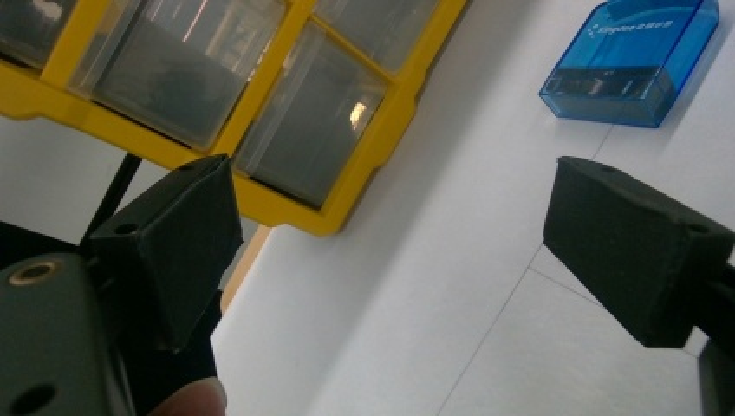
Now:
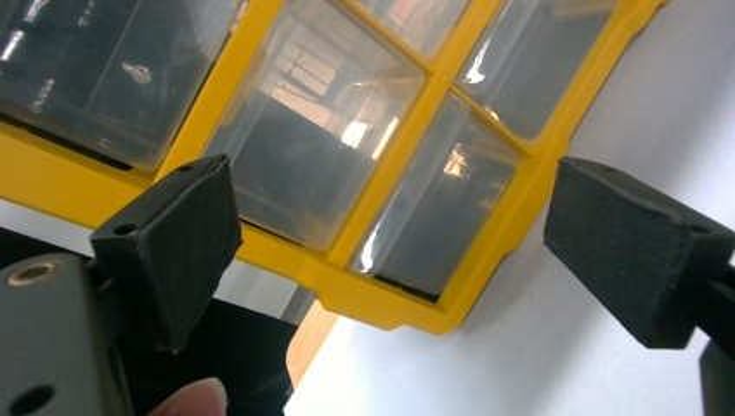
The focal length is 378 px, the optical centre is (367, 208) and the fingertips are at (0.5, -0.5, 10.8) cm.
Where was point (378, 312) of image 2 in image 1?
[259, 210]
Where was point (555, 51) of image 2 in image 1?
out of view
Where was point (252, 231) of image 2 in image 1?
[134, 125]
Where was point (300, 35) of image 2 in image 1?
out of view
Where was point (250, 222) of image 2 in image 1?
[130, 118]
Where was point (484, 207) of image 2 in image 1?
[355, 126]
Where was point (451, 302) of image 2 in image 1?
[328, 207]
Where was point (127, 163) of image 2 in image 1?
[24, 62]
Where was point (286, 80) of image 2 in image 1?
out of view
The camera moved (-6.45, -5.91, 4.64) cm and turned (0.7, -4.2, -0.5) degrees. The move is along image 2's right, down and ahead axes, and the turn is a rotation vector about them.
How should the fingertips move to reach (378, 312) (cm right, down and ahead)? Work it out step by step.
Same point in image 1: (259, 210)
Lens distortion: small
Corrected for the turn = (259, 210) rotated by (-0.7, 4.2, 0.5) degrees = (288, 214)
Shift in y = 214 − 312 = -98 px
Pixels from centre = 214 − 208 = 6 px
Depth = (focal length × move down − pixels from centre × move ahead) / shift = (378 × (-5.91) − 6 × 4.64) / (-98) = (-2233.98 − 27.84) / (-98) = -2261.82 / (-98) = 23.1 cm
Right of the camera = (x − centre x) × depth / focal length = (378 − 367) × 23.1 / 378 = 0.7 cm
Down from the camera = (y − centre y) × depth / focal length = (312 − 208) × 23.1 / 378 = 6.4 cm
Offset = (right, down, depth) − fingertips = (0.7, 6.4, 23.1) − (0.5, -0.5, 10.8) = (0.2, 6.9, 12.3) cm
Between the fingers? no
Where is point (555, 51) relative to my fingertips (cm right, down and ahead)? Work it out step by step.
Same point in image 1: out of view, so can't triangulate
Depth by eye ≈ 23.3 cm
Right of the camera ≈ 11.7 cm
Down from the camera ≈ -9.8 cm
Offset = (right, down, depth) − fingertips = (11.7, -9.8, 23.3) − (0.5, -0.5, 10.8) = (11.2, -9.3, 12.5) cm
Between the fingers? no
